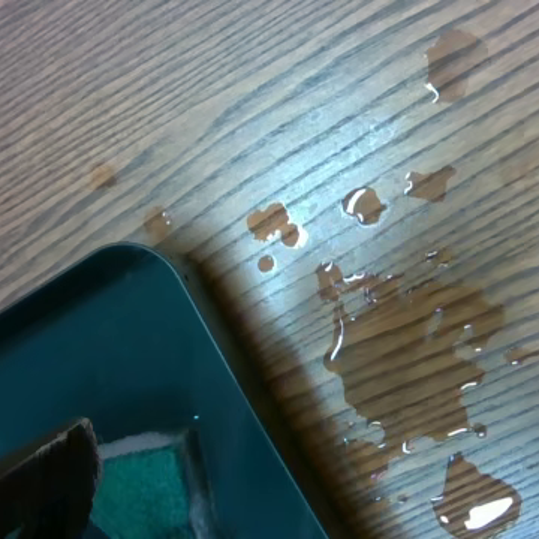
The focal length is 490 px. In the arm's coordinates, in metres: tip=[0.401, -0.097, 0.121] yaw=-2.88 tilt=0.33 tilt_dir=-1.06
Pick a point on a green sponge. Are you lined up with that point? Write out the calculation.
Green sponge: pixel (139, 487)
Where the gripper would land: (352, 314)
Offset right in the picture ≈ -0.089 m
Offset up in the picture ≈ -0.071 m
Picture right, in the arm's axes = (cos(yaw), sin(yaw)) = (cos(-2.88), sin(-2.88)) = (-0.966, -0.259)
Picture up, in the arm's axes = (-sin(yaw), cos(yaw)) = (0.259, -0.966)
Move = offset right * picture right + offset up * picture up = -0.089 * (-0.966, -0.259) + (-0.071) * (0.259, -0.966) = (0.068, 0.092) m
Goal = tip + move = (0.401, -0.097) + (0.068, 0.092) = (0.469, -0.005) m
Distance to move = sqrt(0.068^2 + 0.092^2) = 0.114 m
Lined up (within 0.02 m)? 0.114 >= 0.02, so no
